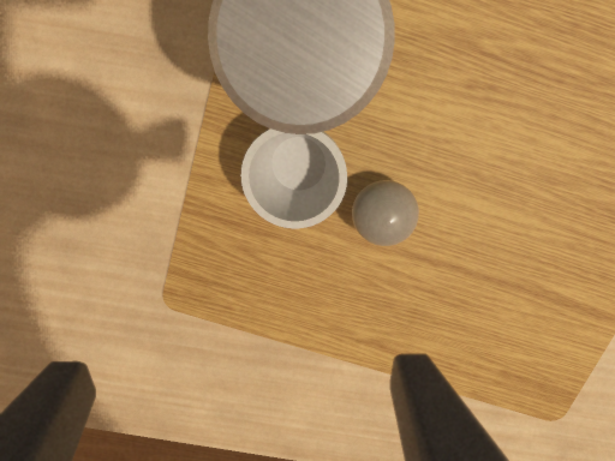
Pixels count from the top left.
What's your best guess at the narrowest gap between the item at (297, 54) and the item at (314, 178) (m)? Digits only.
0.005
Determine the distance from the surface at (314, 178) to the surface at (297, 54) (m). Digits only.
0.136
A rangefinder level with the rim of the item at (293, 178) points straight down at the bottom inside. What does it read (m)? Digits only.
0.040
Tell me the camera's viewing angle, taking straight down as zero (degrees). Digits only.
19
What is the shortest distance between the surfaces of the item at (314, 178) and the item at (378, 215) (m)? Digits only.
0.013
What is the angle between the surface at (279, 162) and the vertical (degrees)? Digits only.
89
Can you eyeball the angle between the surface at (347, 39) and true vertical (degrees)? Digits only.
90
